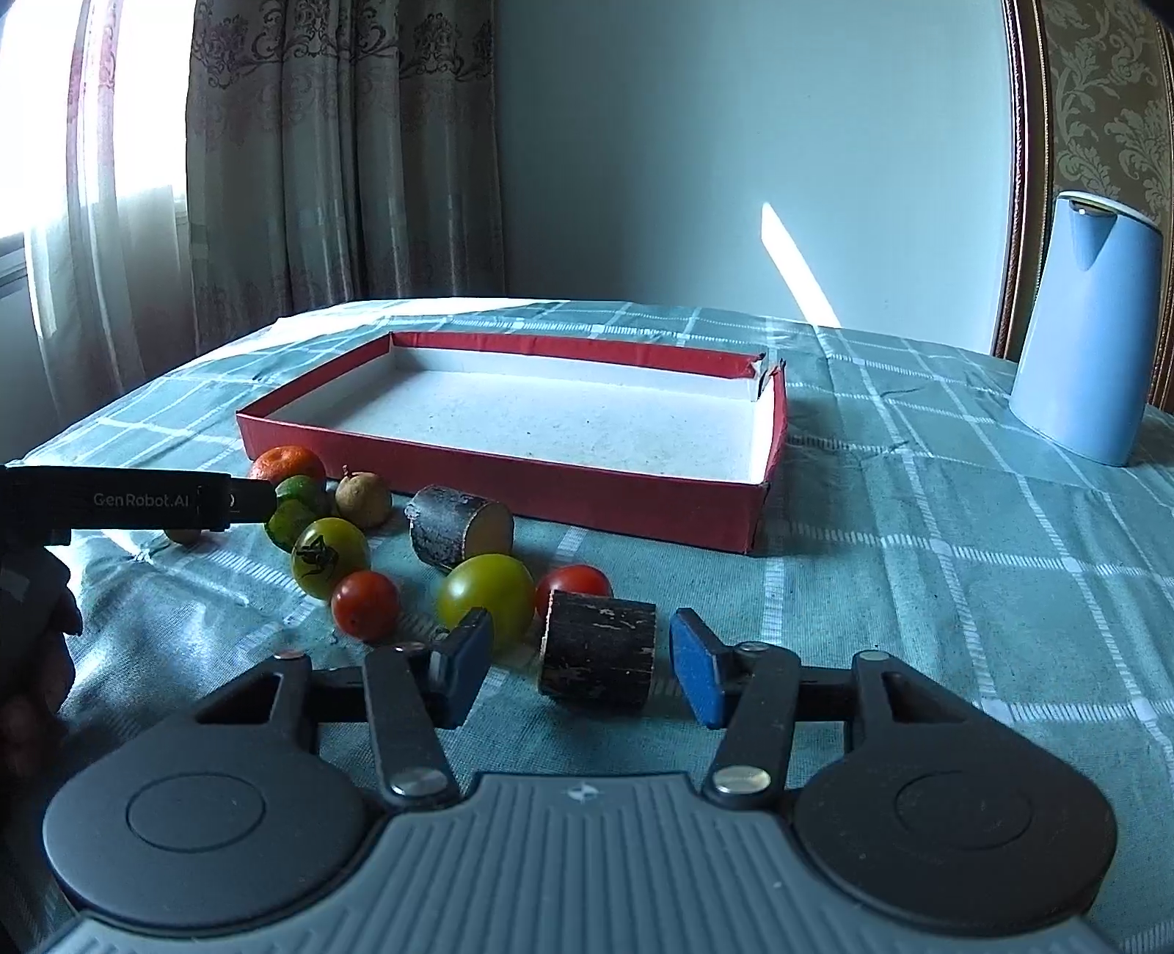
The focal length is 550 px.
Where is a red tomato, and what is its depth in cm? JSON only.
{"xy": [365, 604], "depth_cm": 18.6}
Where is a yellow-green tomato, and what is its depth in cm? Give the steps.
Pixel: (491, 581)
Opposite edges: (445, 578), (532, 614)
Size in pixels = sqrt((532 - 445)**2 + (614 - 578)**2) = 94 px
Real size ~ 3.2 cm
Depth = focal length * real size / size in pixels = 550 * 3.2 / 94 = 18.7 cm
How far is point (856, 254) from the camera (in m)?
0.946
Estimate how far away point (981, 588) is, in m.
0.205
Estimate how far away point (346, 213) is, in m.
0.977
